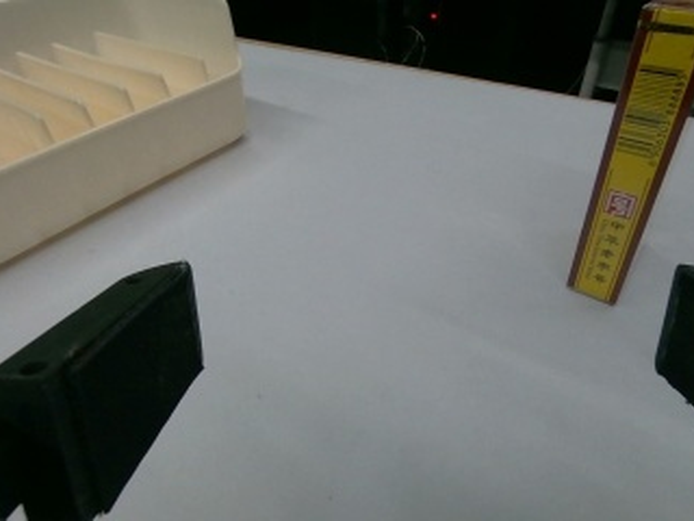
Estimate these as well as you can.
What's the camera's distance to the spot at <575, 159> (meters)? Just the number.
0.305
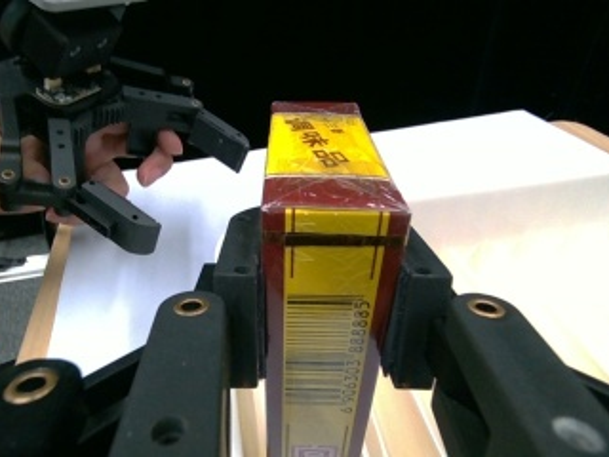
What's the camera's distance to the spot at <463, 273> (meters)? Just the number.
0.215
